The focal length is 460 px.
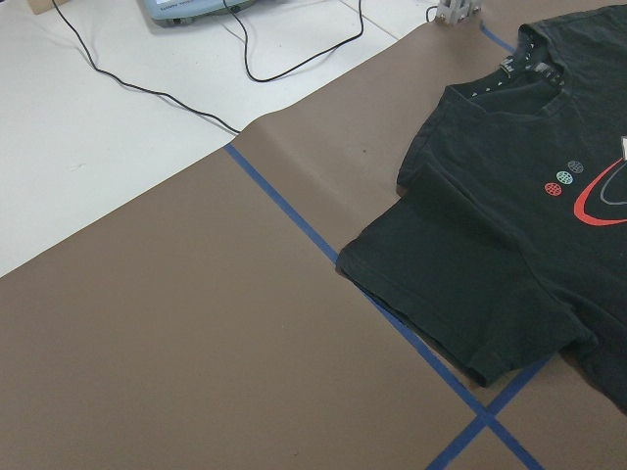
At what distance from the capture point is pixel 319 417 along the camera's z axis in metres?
0.39

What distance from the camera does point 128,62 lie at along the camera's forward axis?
0.79 m

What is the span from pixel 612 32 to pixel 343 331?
577 millimetres

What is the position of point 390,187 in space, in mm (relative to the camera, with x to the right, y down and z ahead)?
(86, -56, 512)

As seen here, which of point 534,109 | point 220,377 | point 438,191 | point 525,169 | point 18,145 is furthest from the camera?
point 18,145

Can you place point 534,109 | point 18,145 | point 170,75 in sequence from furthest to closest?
point 170,75
point 18,145
point 534,109

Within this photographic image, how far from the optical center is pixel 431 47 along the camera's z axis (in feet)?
2.06

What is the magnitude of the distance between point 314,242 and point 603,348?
0.932 ft

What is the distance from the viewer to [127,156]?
0.68 metres

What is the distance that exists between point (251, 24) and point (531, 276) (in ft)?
2.17

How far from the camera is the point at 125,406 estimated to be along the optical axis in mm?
400

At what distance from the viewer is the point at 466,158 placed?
52.2 centimetres

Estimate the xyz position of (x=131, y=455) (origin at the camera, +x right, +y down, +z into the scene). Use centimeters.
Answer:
(-15.2, 18.3, 38.0)

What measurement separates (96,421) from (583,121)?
2.023ft

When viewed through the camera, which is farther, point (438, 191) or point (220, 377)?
point (438, 191)

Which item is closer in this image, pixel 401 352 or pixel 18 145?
pixel 401 352

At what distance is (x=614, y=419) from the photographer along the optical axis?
1.256ft

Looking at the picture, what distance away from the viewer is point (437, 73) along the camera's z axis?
60.3 centimetres

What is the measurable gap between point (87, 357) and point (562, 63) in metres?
0.66

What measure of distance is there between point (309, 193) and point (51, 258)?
0.28 m

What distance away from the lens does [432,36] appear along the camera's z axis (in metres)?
0.64

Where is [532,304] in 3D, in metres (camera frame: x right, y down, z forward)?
(0.203, 0.062, 0.423)

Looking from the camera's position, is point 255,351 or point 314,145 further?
point 314,145
